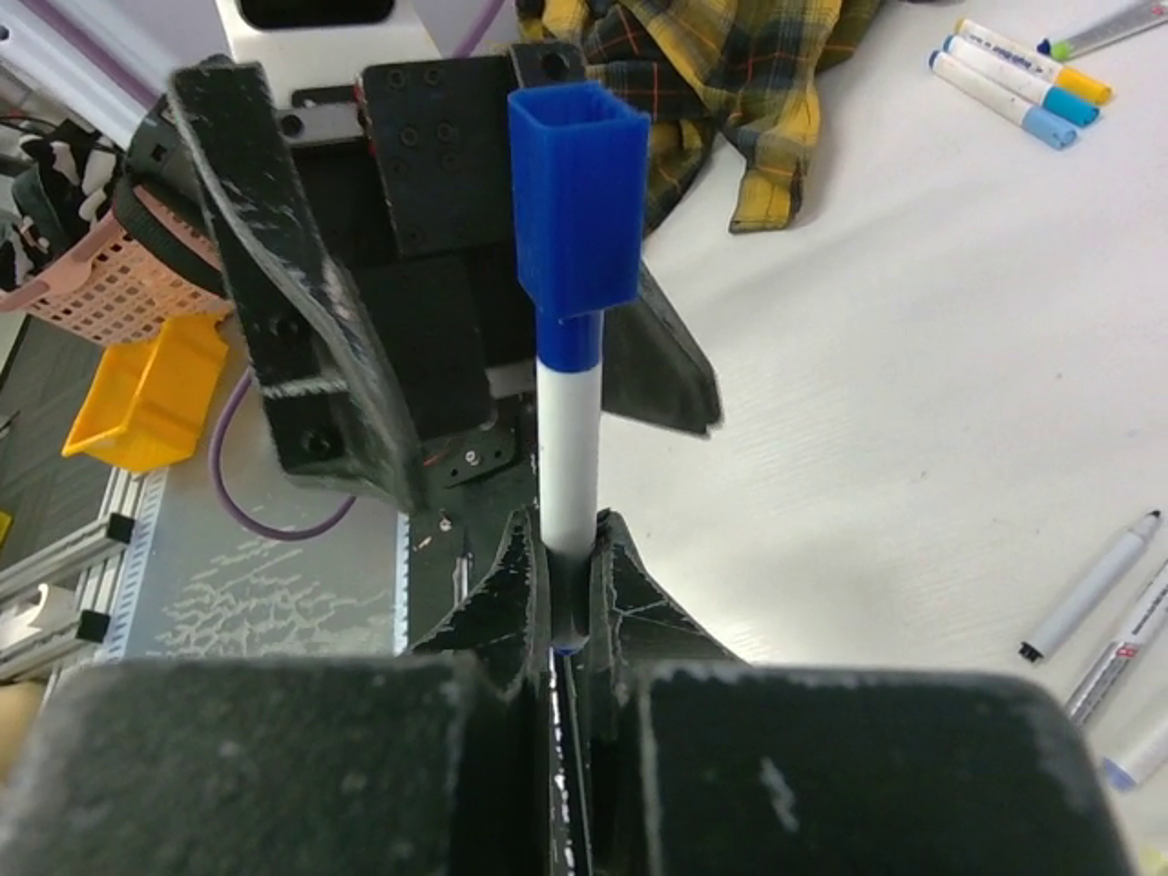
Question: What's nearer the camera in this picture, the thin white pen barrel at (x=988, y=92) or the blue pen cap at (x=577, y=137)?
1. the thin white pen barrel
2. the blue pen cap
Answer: 2

